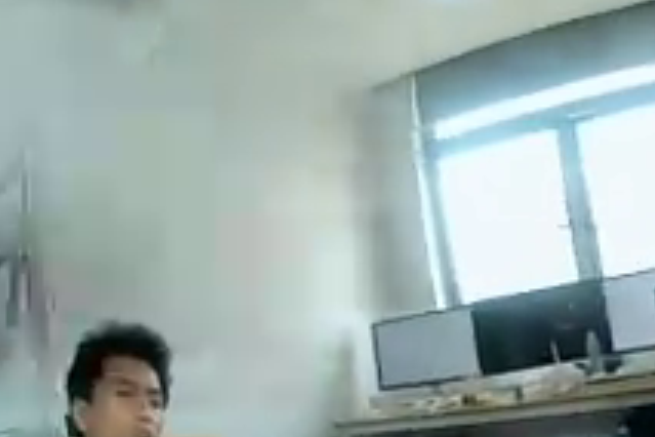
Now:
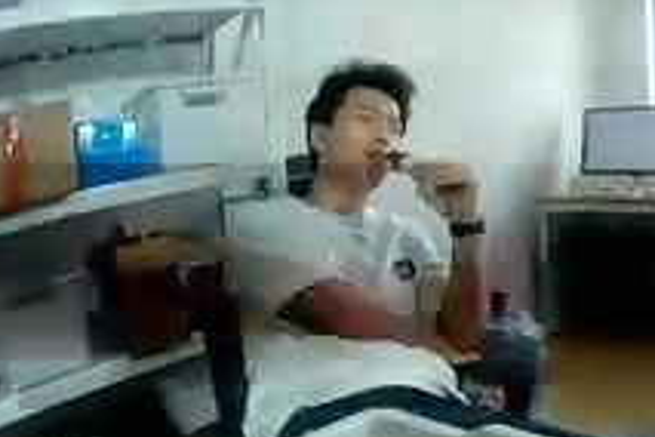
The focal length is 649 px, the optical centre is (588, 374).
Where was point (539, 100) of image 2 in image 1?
[326, 318]
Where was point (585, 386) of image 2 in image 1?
out of view
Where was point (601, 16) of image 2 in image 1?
[379, 221]
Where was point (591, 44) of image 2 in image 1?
[373, 252]
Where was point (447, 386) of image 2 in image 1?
out of view
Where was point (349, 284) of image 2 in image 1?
out of view
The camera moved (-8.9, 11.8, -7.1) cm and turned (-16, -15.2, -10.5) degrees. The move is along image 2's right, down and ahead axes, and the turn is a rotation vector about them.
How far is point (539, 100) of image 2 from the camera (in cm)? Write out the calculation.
Same point in image 1: (326, 318)
Lens distortion: too large to triangulate
Depth ≈ 295.6 cm
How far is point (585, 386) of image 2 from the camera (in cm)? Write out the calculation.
Same point in image 1: out of view, so can't triangulate
Depth ≈ 251.8 cm
